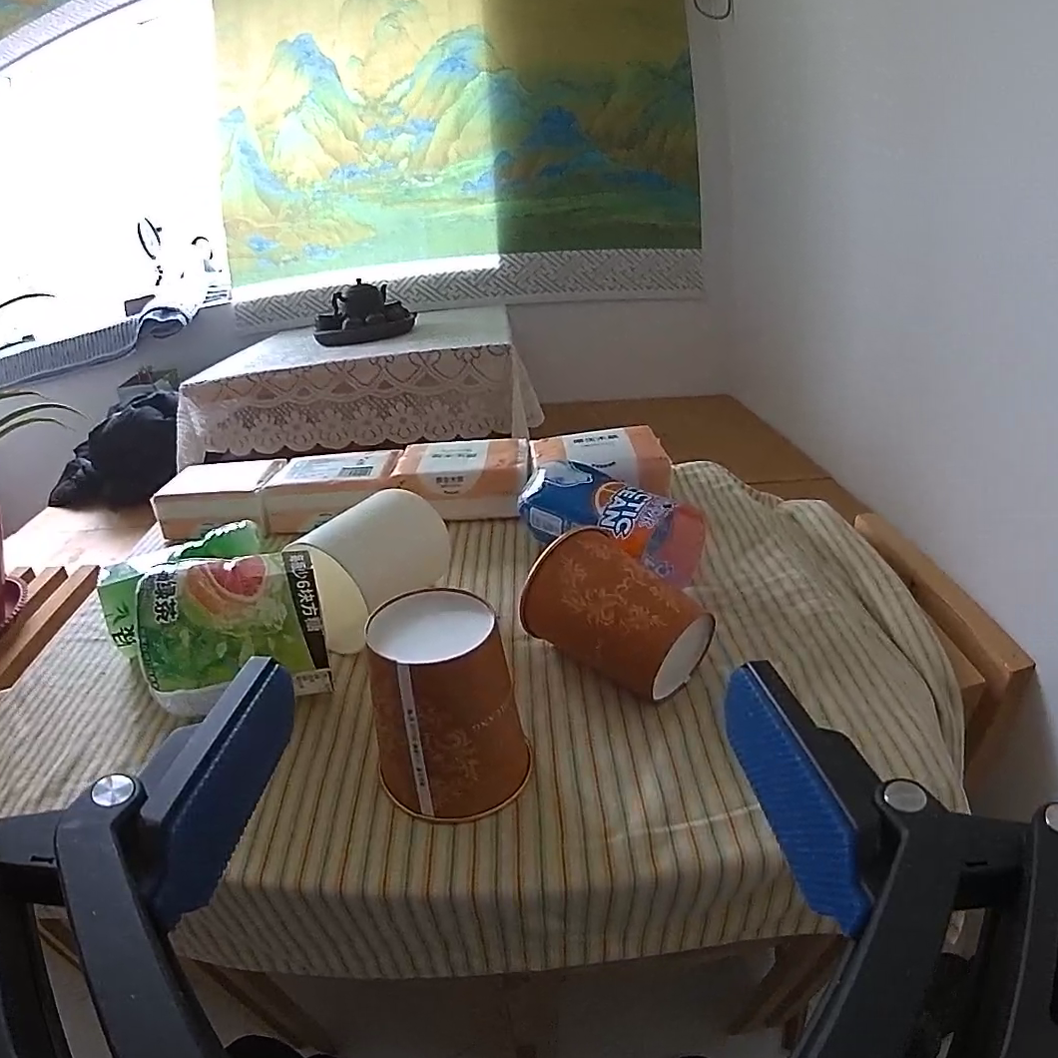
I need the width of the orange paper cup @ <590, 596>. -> 57 mm
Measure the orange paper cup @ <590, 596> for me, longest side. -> 101 mm
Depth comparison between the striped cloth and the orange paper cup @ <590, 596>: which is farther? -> The orange paper cup
